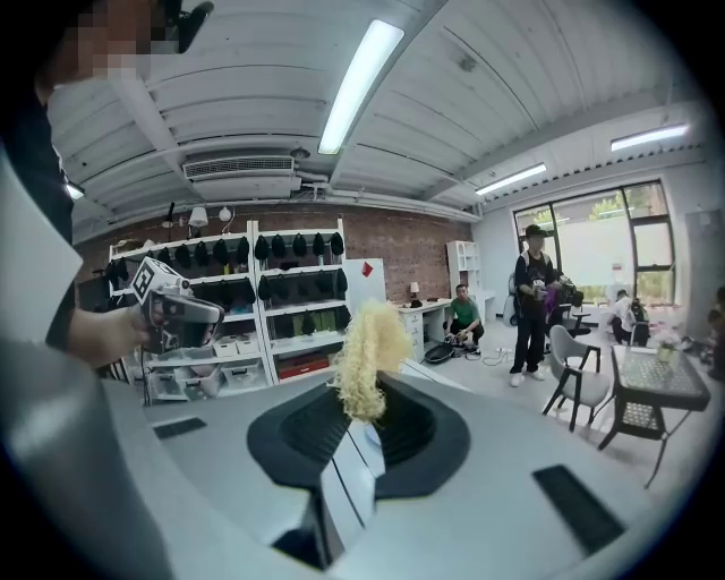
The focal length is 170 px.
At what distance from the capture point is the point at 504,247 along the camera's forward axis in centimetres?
325.6

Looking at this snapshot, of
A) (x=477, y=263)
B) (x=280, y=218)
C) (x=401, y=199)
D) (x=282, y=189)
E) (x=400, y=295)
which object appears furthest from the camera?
(x=477, y=263)

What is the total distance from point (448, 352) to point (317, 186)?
287.9 cm

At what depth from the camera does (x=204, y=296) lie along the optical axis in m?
1.709

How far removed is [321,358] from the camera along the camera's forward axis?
207.7 centimetres

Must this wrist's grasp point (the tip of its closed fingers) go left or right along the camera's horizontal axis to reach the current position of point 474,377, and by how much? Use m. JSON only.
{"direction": "right", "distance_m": 1.337}

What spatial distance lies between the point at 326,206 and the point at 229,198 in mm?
1406

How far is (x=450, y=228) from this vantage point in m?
3.569

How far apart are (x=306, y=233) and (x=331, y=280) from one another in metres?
0.826

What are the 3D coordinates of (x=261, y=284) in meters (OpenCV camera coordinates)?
(-0.998, -0.021, 1.564)

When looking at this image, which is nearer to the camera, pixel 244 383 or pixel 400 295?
pixel 244 383

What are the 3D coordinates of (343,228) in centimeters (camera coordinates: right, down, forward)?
(-27.5, -92.5, 260.2)

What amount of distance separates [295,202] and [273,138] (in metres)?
0.914

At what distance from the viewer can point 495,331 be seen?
2783mm

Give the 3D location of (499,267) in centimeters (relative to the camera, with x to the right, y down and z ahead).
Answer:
(327.3, -45.3, 341.0)

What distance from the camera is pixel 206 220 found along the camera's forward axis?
1458 millimetres

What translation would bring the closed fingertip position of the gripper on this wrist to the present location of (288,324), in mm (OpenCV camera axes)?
(-754, 340, 1577)

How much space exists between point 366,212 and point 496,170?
7.813 feet

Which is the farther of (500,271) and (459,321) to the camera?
(500,271)

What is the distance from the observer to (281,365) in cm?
195.3

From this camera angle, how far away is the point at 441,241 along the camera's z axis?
11.261 ft

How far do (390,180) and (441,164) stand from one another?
0.863 meters

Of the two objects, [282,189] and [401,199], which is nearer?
[282,189]

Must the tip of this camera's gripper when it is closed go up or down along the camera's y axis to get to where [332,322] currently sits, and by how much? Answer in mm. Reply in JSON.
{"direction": "down", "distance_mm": 401}

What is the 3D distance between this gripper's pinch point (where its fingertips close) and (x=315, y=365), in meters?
2.156

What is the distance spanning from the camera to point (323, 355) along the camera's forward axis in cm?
216.4

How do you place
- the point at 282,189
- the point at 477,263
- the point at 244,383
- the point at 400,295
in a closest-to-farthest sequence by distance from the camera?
the point at 244,383
the point at 282,189
the point at 400,295
the point at 477,263
